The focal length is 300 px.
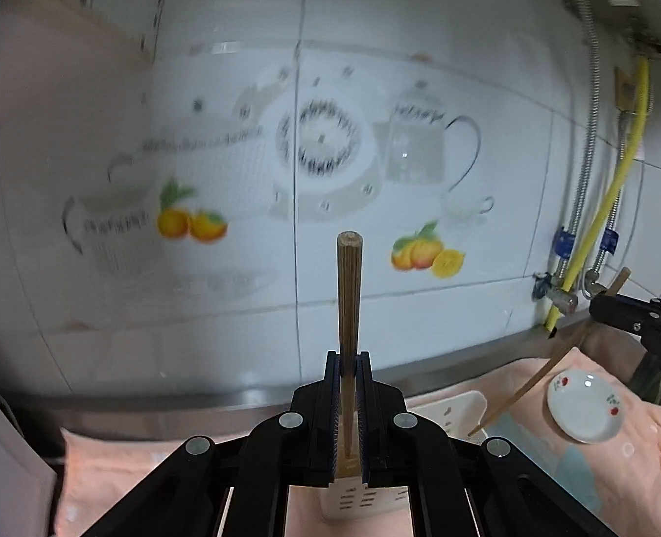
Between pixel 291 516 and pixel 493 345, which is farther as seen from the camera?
pixel 493 345

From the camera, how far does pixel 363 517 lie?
267 millimetres

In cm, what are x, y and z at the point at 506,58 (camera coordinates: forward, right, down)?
(24.0, 19.6, -24.7)

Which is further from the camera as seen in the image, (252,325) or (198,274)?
(252,325)

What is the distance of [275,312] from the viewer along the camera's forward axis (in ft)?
0.993

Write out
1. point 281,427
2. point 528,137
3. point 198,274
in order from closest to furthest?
point 281,427 → point 198,274 → point 528,137

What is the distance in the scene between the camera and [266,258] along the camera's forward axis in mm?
277

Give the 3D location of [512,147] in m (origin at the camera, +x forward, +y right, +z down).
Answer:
(0.290, 0.213, -0.148)

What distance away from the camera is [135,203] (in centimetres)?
22.1

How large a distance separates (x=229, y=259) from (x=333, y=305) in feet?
0.389

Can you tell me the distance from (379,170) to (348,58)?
0.359 feet

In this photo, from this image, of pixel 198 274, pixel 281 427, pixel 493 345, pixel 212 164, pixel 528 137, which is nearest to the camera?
pixel 281 427

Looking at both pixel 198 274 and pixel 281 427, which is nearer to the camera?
pixel 281 427

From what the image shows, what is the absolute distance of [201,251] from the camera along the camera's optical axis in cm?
25.6

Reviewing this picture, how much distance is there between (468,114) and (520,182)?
11.8 centimetres

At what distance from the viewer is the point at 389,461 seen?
63mm

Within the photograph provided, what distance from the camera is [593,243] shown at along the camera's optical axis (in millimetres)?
353

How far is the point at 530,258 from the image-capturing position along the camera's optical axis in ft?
1.220

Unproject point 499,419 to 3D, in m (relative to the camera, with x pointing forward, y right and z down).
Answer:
(0.398, 0.278, 0.250)

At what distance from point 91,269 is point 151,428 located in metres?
0.208

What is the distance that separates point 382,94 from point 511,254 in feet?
0.885

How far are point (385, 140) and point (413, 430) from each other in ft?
0.818

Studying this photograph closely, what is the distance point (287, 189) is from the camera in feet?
0.836
